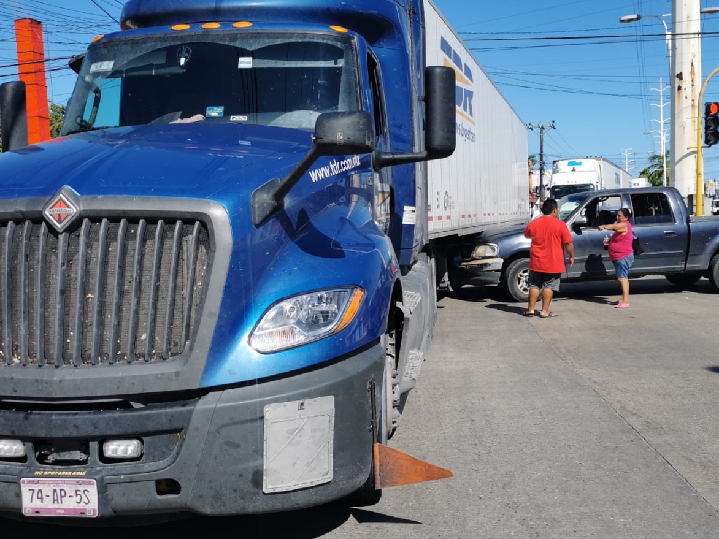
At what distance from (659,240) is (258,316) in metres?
12.2

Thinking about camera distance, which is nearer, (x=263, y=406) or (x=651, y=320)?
(x=263, y=406)

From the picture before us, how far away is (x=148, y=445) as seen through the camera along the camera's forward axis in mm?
3330

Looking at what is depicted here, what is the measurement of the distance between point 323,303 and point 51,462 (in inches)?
49.9

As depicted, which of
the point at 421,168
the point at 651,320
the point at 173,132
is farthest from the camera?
the point at 651,320

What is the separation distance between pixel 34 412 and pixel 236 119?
2.36 m

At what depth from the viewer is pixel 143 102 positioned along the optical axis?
537cm

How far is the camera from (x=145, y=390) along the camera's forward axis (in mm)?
3312

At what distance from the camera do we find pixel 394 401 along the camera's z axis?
15.5 ft

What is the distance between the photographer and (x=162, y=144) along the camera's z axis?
411 cm

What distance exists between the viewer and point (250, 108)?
5.21 m

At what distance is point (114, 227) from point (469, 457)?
292 cm

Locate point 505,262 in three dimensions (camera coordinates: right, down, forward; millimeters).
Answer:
(2455, -114, 13972)

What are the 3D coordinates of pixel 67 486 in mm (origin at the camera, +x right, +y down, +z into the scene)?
(-1147, 853, 3314)

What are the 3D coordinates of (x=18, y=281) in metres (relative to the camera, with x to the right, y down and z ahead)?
(-1.42, 0.05, 3.52)

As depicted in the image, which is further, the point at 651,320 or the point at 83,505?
the point at 651,320

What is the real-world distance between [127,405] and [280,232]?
98 centimetres

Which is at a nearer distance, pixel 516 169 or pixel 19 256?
pixel 19 256

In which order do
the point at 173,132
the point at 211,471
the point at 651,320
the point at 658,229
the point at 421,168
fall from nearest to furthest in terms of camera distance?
the point at 211,471, the point at 173,132, the point at 421,168, the point at 651,320, the point at 658,229

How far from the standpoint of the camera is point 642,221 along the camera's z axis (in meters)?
14.4

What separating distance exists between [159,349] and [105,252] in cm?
45

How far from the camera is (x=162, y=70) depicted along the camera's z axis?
545 cm

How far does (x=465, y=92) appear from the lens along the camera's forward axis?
493 inches
